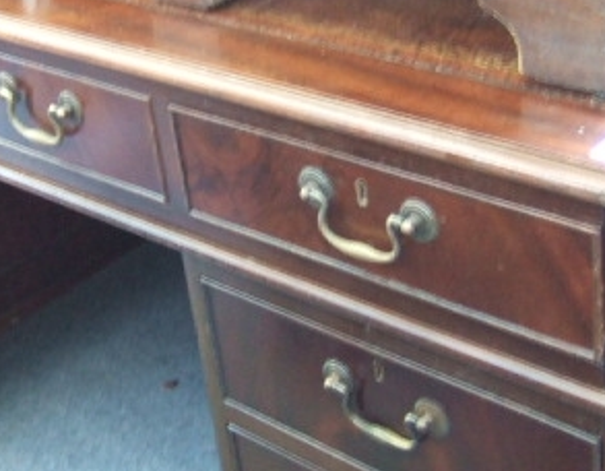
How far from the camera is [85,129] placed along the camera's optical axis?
3.69 ft

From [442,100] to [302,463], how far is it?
0.41 meters

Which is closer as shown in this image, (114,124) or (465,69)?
(465,69)

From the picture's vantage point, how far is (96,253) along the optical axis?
2125 mm

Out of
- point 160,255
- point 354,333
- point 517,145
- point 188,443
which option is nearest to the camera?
point 517,145

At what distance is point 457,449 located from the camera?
1.02 metres

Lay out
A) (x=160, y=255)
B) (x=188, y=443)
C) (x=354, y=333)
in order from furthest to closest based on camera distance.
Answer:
(x=160, y=255) > (x=188, y=443) > (x=354, y=333)

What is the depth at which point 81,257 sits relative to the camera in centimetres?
210

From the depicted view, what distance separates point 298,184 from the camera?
976mm

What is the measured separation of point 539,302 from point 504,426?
0.13 m

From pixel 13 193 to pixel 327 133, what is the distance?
1.13 m

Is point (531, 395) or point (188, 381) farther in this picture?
point (188, 381)

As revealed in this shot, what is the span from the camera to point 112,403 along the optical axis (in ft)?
6.61

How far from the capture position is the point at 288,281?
103 centimetres

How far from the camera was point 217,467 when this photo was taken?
72.7 inches

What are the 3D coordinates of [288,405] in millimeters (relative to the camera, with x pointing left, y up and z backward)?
(12, -146, -1142)

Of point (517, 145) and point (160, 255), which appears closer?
point (517, 145)

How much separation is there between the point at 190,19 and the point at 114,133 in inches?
4.6

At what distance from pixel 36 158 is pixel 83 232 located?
90 cm

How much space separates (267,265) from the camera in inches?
41.1

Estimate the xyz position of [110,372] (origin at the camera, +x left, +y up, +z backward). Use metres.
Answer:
(0.30, -0.22, -2.09)

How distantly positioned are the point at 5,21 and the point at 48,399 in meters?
1.02

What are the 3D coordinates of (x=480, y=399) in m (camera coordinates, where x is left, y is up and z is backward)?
(-0.13, -0.12, -0.98)
